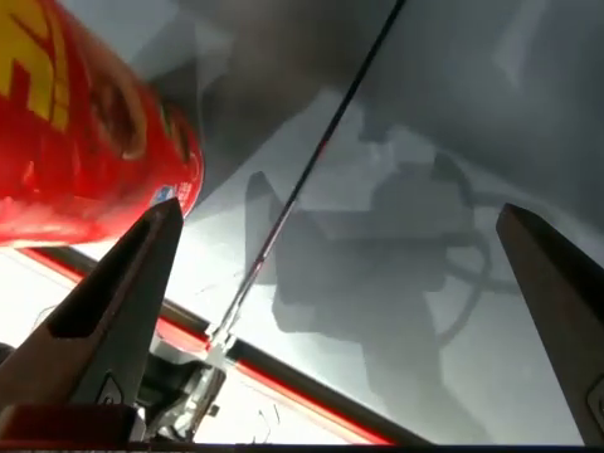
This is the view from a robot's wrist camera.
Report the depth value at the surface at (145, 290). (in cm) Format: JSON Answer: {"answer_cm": 9.8}
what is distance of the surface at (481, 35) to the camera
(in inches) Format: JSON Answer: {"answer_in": 8.5}
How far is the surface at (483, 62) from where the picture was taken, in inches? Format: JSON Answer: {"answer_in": 8.5}
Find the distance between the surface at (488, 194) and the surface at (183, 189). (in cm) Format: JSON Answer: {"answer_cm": 15.1}
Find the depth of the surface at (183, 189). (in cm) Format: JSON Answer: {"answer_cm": 18.3}
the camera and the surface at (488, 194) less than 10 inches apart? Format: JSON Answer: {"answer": true}
